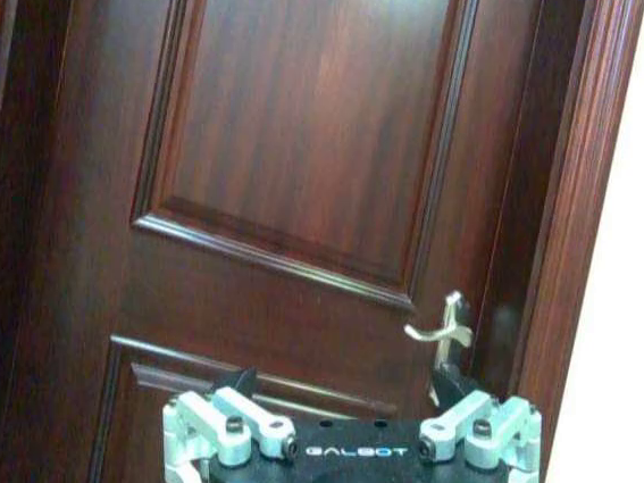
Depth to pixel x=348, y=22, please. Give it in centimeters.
60.7 cm

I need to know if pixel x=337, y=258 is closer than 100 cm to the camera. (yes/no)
yes

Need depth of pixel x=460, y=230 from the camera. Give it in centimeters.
65.3 cm

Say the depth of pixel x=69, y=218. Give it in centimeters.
54.0 cm

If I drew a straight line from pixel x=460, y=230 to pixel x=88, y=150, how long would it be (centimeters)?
60.3 cm

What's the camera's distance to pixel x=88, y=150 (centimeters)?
54.1 cm

